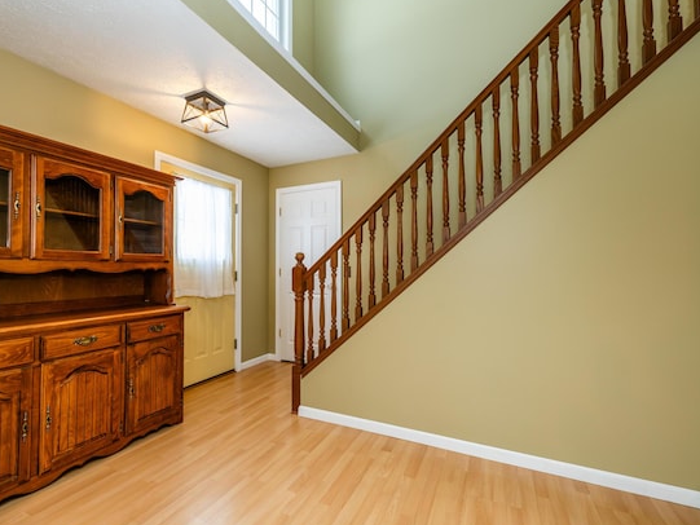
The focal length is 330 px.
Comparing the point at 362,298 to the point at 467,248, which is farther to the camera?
the point at 362,298

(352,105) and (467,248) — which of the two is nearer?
(467,248)

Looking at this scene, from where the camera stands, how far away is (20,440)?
1.64 metres

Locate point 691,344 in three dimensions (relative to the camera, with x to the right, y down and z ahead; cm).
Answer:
(180, 44, 188)

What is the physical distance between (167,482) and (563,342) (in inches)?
97.4

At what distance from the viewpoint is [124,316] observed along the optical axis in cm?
211

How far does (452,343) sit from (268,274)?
8.95 ft

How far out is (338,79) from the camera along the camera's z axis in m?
3.93

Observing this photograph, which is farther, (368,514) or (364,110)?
(364,110)

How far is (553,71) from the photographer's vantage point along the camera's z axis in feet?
7.21

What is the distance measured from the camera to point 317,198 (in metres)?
4.06

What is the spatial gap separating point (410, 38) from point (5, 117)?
3574 mm

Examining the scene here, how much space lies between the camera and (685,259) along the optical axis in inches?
74.8

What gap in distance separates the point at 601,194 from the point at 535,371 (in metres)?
1.13

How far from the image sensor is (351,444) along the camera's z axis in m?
2.36

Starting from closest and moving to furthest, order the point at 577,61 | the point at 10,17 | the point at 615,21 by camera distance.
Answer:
the point at 10,17 < the point at 577,61 < the point at 615,21

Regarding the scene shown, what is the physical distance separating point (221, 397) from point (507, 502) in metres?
2.38

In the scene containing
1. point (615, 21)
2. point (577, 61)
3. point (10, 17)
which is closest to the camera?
point (10, 17)

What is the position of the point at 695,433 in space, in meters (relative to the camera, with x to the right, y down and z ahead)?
(1.80, 0.90, 1.86)

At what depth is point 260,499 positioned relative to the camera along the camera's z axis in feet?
5.79

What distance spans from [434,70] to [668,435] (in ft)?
11.3

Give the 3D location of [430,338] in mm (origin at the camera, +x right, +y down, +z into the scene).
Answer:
(555, 535, 2391)

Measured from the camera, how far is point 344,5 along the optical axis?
3.91 meters
